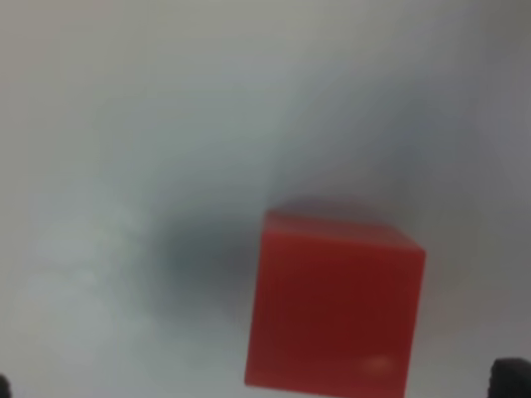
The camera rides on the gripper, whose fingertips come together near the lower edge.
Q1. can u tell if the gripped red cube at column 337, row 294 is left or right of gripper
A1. Right, that's it.

